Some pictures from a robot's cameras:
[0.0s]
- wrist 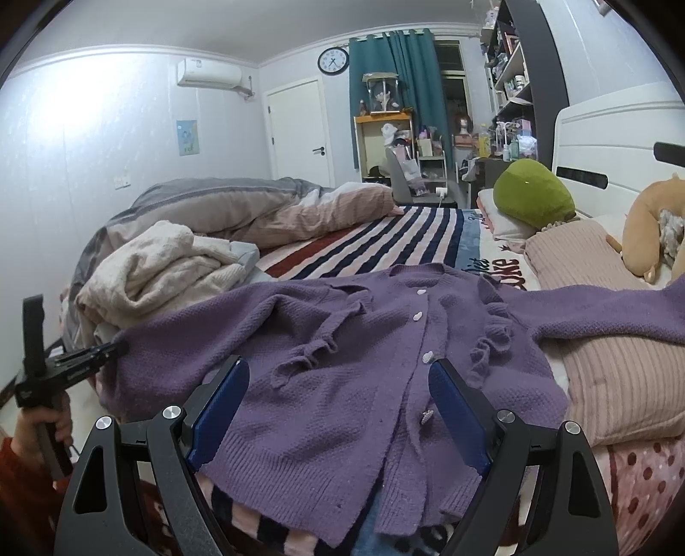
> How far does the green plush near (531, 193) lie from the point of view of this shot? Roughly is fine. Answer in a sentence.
It's about 629 millimetres away.
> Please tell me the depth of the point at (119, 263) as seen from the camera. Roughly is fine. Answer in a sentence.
I'd say 273 millimetres.
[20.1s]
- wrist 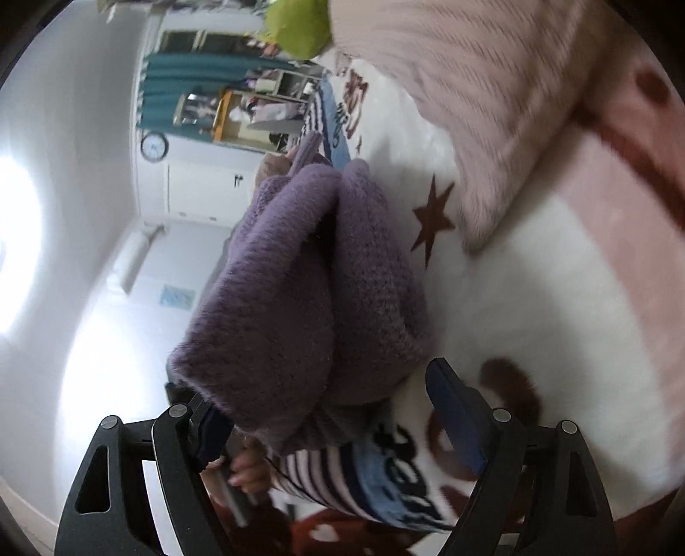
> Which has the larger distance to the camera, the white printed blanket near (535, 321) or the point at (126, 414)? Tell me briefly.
The point at (126, 414), I'd say.
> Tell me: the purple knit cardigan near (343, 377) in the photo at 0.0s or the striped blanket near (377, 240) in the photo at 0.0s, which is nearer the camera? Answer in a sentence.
The purple knit cardigan is the nearer one.
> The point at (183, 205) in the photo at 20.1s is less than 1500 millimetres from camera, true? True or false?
false
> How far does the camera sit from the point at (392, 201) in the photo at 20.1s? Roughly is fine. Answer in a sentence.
It's roughly 215 millimetres from the lens.
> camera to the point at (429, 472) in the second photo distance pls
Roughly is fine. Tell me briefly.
Around 116 millimetres.
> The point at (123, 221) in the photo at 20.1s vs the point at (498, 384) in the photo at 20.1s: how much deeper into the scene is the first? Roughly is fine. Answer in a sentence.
The gap is 2686 millimetres.
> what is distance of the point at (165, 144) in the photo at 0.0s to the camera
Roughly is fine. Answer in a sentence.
I'd estimate 1935 millimetres.
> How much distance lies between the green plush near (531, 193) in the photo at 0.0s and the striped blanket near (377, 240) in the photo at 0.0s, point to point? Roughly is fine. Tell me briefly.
Best guess: 563 millimetres.
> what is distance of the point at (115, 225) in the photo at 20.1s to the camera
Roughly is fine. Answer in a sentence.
The camera is 2577 millimetres from the point at (115, 225) in the photo at 20.1s.
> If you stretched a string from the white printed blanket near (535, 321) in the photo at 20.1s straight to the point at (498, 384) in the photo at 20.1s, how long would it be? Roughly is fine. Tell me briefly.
Straight line: 33 millimetres.
